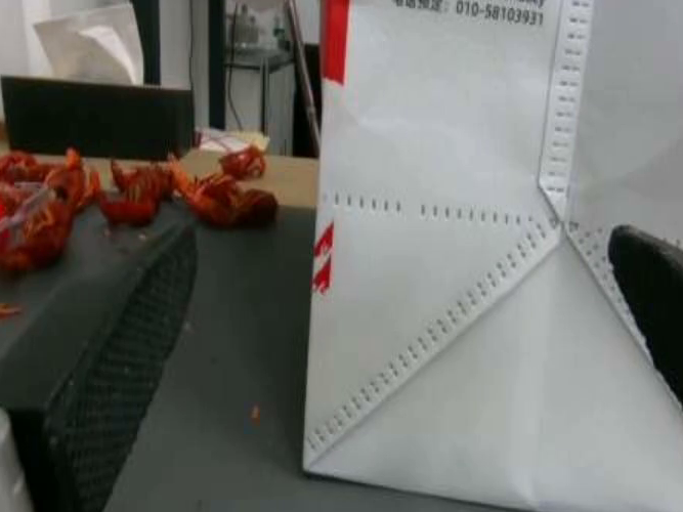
Looking at the point at (129, 61) and the point at (491, 143), the camera sits closer to the point at (491, 143).
Measured point to point, the point at (491, 143) and the takeout bag at (502, 255) are 3 cm apart.
Of the pair the point at (279, 393) and the point at (436, 270), the one farther out is the point at (279, 393).
The distance between the lens and the point at (347, 344) is 20 cm.
